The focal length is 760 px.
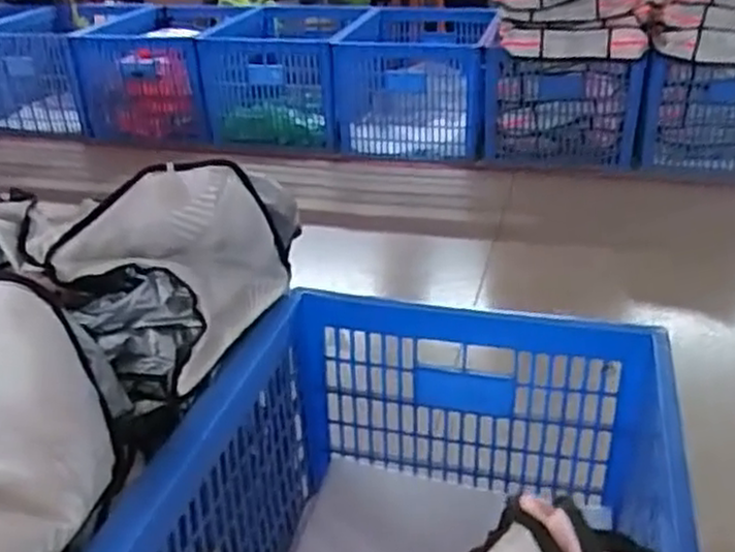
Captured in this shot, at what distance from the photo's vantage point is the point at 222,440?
1039 millimetres

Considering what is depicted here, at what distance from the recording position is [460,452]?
4.340 feet

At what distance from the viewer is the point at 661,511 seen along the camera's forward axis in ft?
3.982

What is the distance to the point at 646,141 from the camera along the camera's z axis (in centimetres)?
264.1

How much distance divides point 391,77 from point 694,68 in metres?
1.021

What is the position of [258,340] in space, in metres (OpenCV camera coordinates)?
(-0.166, 0.098, 1.156)

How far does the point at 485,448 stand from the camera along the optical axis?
4.279ft

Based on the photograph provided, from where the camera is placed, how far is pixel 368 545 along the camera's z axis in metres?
1.369

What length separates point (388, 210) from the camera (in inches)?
98.78

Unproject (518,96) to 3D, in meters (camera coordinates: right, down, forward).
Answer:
(0.525, -0.621, 2.639)

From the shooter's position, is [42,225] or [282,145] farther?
[282,145]

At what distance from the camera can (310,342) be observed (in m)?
1.277

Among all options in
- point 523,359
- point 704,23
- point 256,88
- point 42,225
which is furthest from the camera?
point 256,88

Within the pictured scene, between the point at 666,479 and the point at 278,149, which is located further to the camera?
the point at 278,149

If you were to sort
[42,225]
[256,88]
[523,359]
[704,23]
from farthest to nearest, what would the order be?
1. [256,88]
2. [704,23]
3. [523,359]
4. [42,225]

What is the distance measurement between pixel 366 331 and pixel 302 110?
69.62 inches

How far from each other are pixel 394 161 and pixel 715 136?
1.107m

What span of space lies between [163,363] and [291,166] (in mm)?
1887

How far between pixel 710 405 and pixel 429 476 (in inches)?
35.07

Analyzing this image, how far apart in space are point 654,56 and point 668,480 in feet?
5.735

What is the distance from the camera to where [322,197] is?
2610 mm

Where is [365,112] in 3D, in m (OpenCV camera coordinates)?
(-0.006, -0.613, 2.852)

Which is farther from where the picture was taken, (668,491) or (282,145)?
(282,145)
